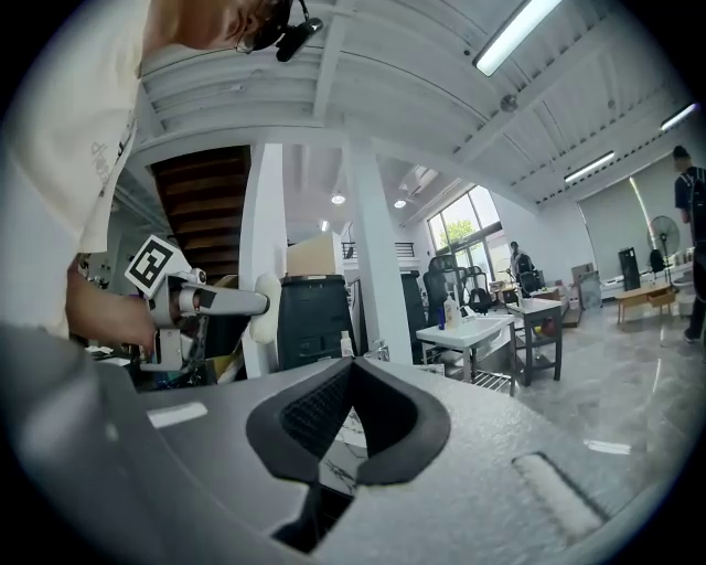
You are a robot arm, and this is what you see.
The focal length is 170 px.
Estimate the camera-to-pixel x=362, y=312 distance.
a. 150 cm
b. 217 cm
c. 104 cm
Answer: a
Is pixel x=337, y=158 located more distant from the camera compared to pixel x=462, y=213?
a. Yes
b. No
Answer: b
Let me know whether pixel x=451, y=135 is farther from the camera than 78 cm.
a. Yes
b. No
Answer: a
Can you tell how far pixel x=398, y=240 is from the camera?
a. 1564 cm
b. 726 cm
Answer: b
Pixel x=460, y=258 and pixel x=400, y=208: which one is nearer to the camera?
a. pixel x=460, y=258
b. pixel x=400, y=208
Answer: a
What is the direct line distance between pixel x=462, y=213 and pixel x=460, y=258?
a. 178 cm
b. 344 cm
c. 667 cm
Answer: a
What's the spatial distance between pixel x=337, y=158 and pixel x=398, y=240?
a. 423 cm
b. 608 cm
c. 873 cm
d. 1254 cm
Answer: a
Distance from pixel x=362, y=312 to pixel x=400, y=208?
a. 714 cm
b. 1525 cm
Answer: a
